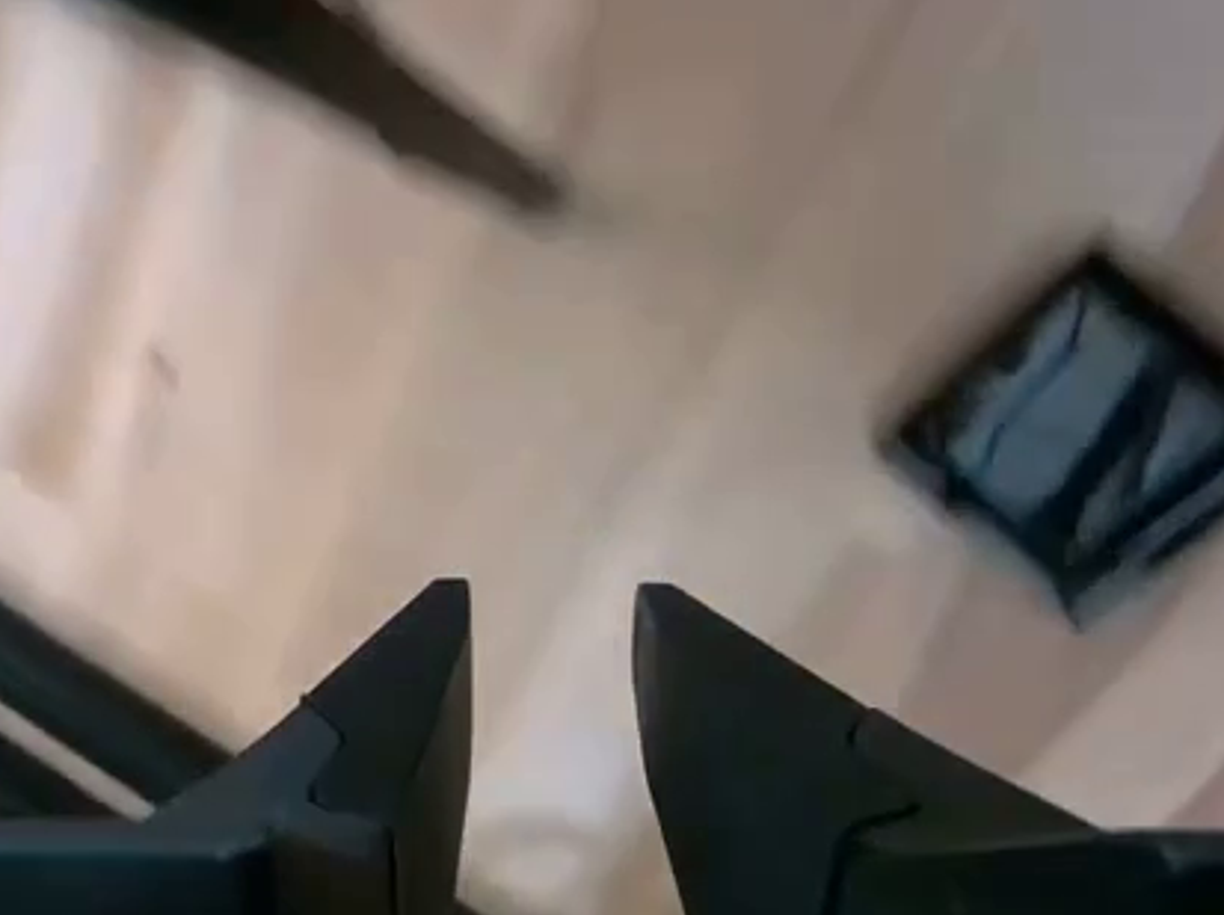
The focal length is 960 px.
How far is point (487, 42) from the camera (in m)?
0.234
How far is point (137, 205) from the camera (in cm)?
27.5
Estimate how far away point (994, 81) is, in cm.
20.5
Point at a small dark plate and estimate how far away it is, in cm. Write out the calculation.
Pixel: (1101, 439)
Edge pixels: (996, 337), (1199, 541)
Apparent size = sqrt((1199 - 996)**2 + (541 - 337)**2) = 288 px
Actual size ~ 6.6 cm
Distance from the camera = focal length * actual size / apparent size = 960 * 6.6 / 288 = 22.0 cm
